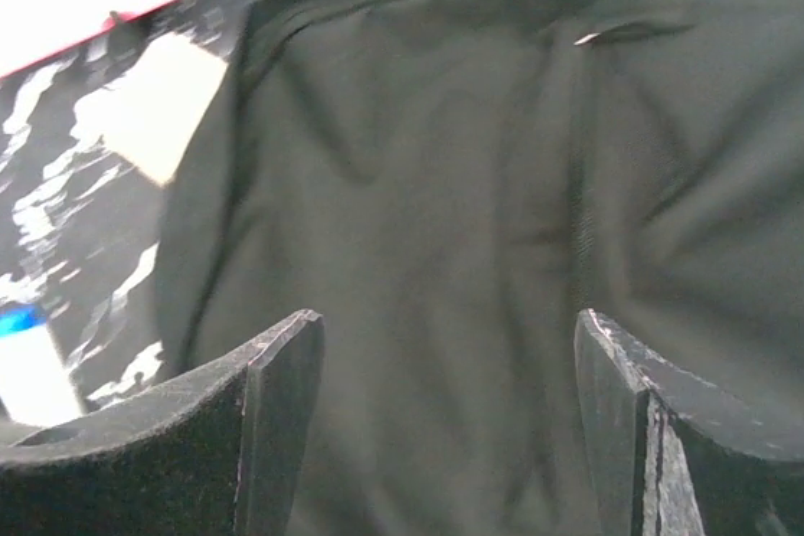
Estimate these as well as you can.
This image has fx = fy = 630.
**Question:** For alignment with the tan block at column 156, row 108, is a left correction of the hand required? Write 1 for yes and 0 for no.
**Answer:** 1

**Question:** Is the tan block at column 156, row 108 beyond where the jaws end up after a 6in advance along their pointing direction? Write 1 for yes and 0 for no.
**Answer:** 1

